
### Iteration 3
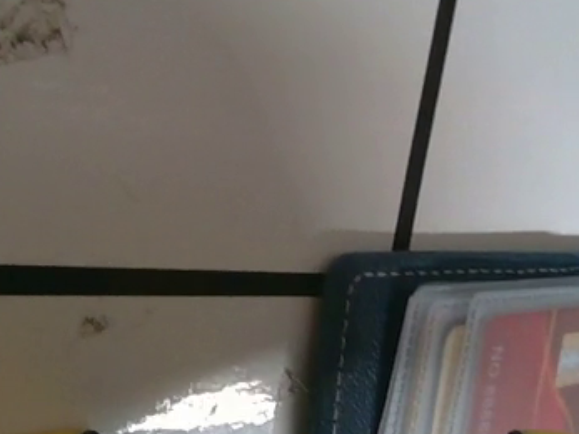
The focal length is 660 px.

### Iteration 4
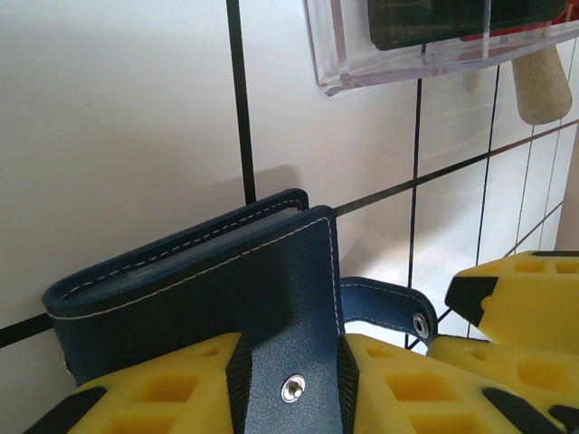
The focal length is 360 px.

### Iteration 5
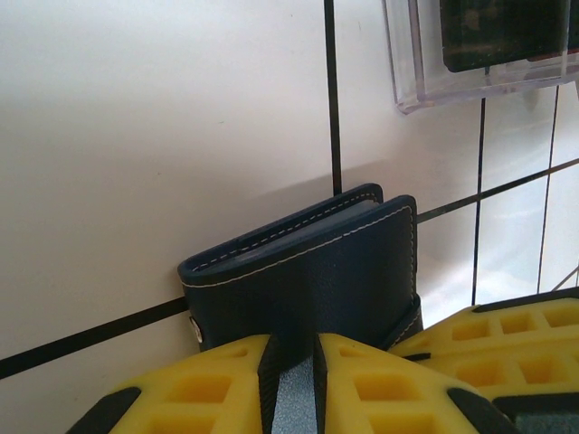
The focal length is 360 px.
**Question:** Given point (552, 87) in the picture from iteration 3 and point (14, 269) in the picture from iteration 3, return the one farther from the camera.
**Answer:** point (552, 87) in the picture from iteration 3

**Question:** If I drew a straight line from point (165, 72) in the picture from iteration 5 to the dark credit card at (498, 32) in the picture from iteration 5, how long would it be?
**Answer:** 11.0 cm

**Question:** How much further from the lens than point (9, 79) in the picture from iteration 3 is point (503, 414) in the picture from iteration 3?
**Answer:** 4.2 cm

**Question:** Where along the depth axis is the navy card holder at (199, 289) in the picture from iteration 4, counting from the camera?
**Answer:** 8.1 cm

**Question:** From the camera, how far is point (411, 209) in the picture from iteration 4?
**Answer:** 17.8 cm

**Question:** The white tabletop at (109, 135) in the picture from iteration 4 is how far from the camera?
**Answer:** 7.8 cm

